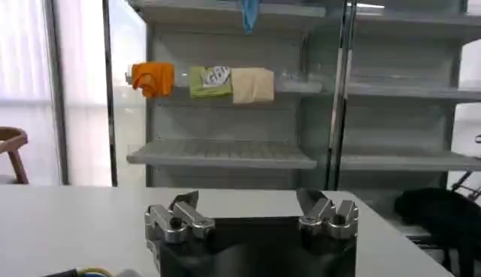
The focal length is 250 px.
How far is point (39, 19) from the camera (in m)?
1.619
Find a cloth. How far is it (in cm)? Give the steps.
Pixel: (152, 74)
Edges: (132, 80), (173, 80)
Size in the image = 173 - 132 = 41 px
Real size: about 18.3 cm
Depth = focal length * real size / size in the image = 250 * 18.3 / 41 = 111.6 cm
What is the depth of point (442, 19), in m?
1.194
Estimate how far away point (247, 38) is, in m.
1.471
